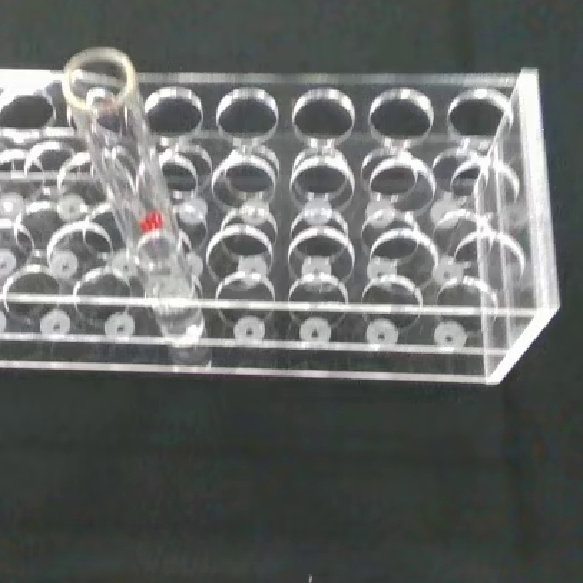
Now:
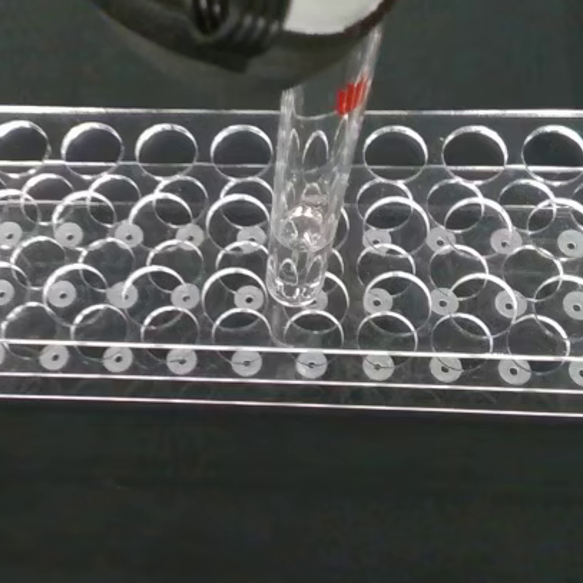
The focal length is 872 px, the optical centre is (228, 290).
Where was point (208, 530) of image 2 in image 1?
[83, 489]
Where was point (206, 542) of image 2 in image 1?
[81, 500]
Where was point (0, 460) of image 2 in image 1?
out of view
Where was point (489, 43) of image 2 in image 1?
[368, 14]
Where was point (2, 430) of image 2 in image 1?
out of view
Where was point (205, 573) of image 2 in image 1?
[79, 531]
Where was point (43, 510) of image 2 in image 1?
out of view
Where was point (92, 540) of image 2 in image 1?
out of view
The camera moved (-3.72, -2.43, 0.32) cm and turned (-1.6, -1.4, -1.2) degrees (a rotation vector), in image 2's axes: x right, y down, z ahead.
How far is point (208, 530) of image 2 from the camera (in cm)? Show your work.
Same point in image 1: (83, 489)
Lens distortion: small
Without the rotation = (83, 489) rotated by (1.6, 1.4, 1.2) degrees = (102, 460)
Shift in x = 102 − 208 = -106 px
Pixels from centre = 102 − 228 = -126 px
Depth = (focal length × move right − pixels from centre × move ahead) / shift = (872 × (-3.72) − (-126) × 0.32) / (-106) = (-3243.84 − (-40.32)) / (-106) = -3203.52 / (-106) = 30.2 cm
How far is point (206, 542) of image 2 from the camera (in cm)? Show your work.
Same point in image 1: (81, 500)
Lens distortion: small
Without the rotation = (81, 500) rotated by (1.6, 1.4, 1.2) degrees = (100, 471)
Shift in x = 100 − 206 = -106 px
Pixels from centre = 100 − 228 = -128 px
Depth = (focal length × move right − pixels from centre × move ahead) / shift = (872 × (-3.72) − (-128) × 0.32) / (-106) = (-3243.84 − (-40.96)) / (-106) = -3202.88 / (-106) = 30.2 cm
